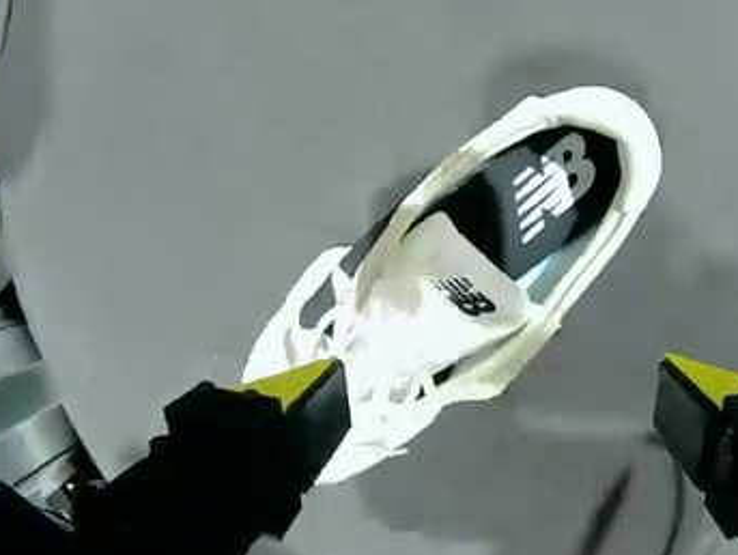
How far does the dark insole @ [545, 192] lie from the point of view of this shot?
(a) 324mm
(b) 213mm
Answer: (b)
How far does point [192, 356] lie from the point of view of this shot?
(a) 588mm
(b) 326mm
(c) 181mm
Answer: (b)
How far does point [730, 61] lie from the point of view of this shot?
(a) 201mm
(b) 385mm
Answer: (a)
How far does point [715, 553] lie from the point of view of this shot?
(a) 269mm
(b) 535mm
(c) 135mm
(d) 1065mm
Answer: (a)
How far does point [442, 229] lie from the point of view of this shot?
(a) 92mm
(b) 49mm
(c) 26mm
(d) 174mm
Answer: (d)
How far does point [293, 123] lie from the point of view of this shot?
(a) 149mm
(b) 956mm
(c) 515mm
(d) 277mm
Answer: (d)
